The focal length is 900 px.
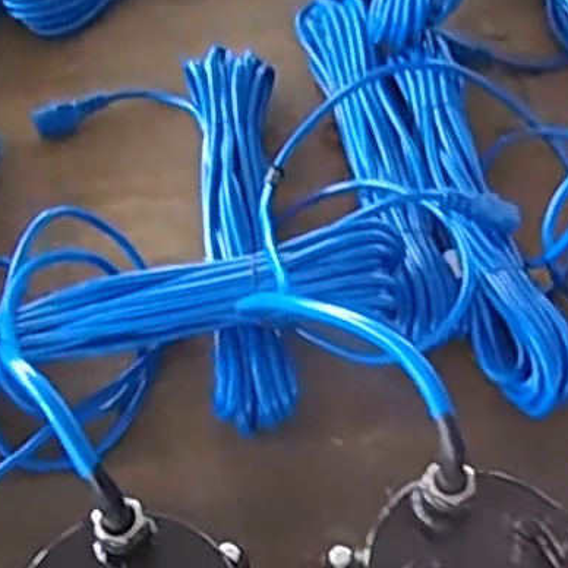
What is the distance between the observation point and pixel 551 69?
83.2cm

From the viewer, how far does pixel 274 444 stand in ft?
2.027

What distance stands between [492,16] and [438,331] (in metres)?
0.421

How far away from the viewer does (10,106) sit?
789 mm

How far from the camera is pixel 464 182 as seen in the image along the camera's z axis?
68.2 cm

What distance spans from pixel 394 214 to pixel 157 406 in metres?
0.217

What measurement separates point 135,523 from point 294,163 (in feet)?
1.624

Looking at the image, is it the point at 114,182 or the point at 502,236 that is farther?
the point at 114,182

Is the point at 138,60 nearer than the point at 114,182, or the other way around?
the point at 114,182

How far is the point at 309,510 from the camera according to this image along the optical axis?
0.590m

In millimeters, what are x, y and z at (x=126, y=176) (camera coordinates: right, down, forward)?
(-132, -90, 757)

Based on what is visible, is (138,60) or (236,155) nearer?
(236,155)

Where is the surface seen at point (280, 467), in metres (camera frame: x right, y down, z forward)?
(-0.003, 0.125, 0.610)

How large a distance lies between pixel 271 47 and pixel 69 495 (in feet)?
1.490

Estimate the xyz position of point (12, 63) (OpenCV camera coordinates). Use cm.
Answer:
(-24.7, -20.0, 81.7)

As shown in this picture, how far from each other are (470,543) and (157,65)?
0.611m

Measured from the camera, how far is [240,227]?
663mm

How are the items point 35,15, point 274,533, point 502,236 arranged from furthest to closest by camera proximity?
point 35,15, point 502,236, point 274,533

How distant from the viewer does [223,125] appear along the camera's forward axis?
0.724 metres

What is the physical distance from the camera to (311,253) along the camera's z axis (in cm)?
57.7

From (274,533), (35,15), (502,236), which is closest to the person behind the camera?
(274,533)

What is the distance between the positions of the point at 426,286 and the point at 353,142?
0.149m

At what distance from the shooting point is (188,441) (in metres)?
0.624
